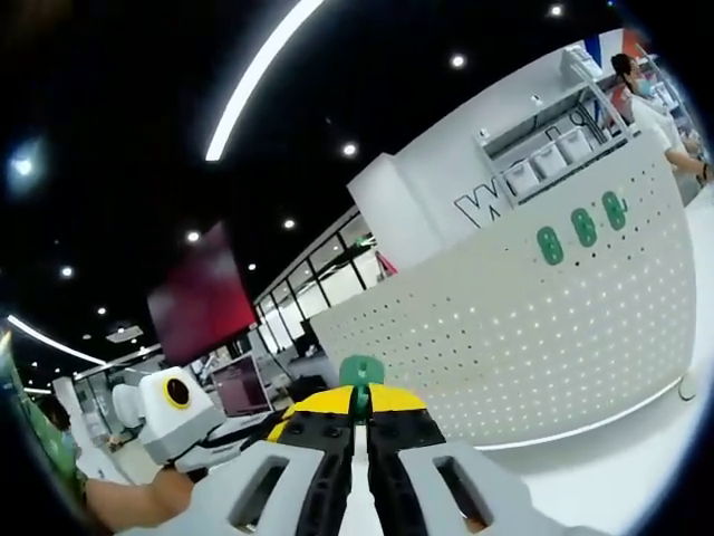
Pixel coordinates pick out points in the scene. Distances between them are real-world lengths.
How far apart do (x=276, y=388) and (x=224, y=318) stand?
4.430m

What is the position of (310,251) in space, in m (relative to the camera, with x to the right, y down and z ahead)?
(-1.048, -0.508, 4.863)

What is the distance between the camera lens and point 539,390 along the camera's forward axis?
23.5 cm

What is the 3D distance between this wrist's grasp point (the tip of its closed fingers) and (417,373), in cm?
27.4

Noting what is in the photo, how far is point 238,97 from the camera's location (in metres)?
1.012

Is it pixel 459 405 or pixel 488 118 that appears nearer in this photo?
pixel 459 405

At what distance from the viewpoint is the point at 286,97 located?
1.771 metres

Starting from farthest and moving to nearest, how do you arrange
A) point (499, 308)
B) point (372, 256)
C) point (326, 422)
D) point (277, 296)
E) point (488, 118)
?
point (277, 296) > point (372, 256) > point (488, 118) > point (499, 308) > point (326, 422)

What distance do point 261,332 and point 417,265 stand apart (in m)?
6.832

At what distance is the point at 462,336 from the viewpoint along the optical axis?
30.2cm

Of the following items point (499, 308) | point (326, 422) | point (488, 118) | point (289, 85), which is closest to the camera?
point (326, 422)

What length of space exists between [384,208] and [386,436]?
2852 mm

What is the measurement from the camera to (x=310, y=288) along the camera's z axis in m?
5.168

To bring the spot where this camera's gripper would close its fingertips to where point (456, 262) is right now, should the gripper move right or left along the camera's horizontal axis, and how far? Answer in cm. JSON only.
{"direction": "right", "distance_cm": 11.2}

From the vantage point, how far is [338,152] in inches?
117.32

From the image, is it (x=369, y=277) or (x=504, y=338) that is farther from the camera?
(x=369, y=277)

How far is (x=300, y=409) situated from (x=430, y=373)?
1.058 feet

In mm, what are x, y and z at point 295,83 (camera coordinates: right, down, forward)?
(-631, -1855, 1639)

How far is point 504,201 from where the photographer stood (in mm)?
2108

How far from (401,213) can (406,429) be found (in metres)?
2.736

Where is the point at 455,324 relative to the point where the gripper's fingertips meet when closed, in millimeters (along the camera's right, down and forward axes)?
(121, 12, 177)

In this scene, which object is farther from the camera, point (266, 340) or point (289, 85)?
point (266, 340)

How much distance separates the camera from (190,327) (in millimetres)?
664

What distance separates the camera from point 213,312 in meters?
0.635

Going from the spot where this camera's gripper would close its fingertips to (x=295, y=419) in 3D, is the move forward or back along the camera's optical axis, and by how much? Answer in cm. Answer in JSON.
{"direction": "back", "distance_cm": 5.8}

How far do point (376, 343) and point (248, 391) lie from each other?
604 millimetres

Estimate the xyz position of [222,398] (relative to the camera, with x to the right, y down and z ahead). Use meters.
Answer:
(-0.579, 0.512, 0.769)
